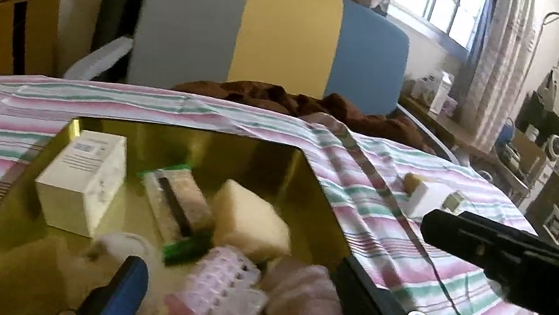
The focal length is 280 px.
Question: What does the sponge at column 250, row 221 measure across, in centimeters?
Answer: ~7.5 cm

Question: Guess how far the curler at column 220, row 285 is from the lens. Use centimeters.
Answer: ~18.0 cm

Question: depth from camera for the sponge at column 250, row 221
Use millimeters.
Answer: ~217 mm

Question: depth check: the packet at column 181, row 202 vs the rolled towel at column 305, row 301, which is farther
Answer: the packet

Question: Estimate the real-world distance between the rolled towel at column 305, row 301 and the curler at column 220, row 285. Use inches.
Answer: ~2.3 in

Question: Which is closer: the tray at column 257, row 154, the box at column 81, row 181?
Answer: the box

